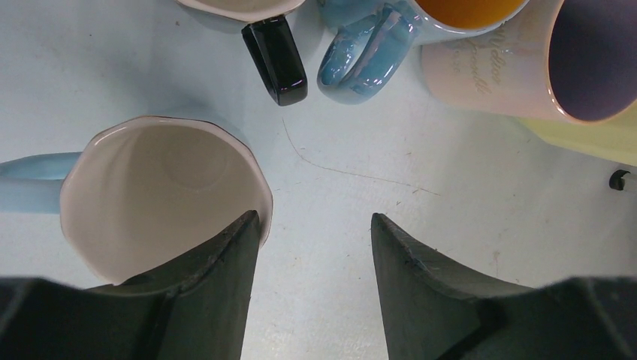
Query: If the gripper swept sideways toward the mug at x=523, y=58, which of its sides, right or left, would the gripper reach last, as seen from the camera?
Result: right
Query: In a swap of the blue patterned handle at x=385, y=31 and the mug, is the blue patterned handle at x=385, y=31's trip across the image toward the right or left?
Result: right
Query: Facing the camera, which way do I nudge the blue patterned handle at x=385, y=31 so it gets nearer the black handle at x=268, y=39, my left or right?
Result: right
